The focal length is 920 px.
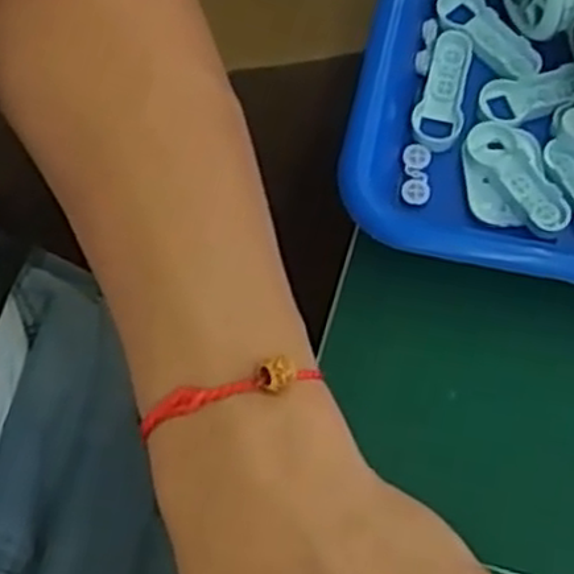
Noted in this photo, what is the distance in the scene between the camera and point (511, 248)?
31.1 cm

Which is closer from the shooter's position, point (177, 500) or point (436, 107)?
point (177, 500)

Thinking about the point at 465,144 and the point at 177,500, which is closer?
the point at 177,500

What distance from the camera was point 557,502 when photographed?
0.306 metres

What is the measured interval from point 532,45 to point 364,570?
0.222 meters

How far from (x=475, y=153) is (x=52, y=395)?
209 mm

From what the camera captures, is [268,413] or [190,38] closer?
[268,413]

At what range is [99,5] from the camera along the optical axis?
0.251 meters

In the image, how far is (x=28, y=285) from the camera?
1.481 ft

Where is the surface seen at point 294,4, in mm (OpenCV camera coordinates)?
(6, -212, 686)

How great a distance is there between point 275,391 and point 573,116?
173 mm

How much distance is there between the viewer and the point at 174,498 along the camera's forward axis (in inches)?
9.08

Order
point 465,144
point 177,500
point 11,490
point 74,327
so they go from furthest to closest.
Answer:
1. point 74,327
2. point 11,490
3. point 465,144
4. point 177,500

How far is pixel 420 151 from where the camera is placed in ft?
1.132

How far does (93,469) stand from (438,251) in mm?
184

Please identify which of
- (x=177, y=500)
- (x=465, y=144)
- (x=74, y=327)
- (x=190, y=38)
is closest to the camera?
(x=177, y=500)

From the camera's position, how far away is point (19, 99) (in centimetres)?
26.5

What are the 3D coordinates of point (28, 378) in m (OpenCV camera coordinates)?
(-0.113, 0.040, 0.410)

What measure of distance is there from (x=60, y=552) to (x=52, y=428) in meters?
0.051

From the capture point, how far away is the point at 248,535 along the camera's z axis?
8.70 inches

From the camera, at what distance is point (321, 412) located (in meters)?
0.241

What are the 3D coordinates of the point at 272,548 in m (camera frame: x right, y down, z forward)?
(-0.003, 0.062, 0.220)

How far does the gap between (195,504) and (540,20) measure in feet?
0.729
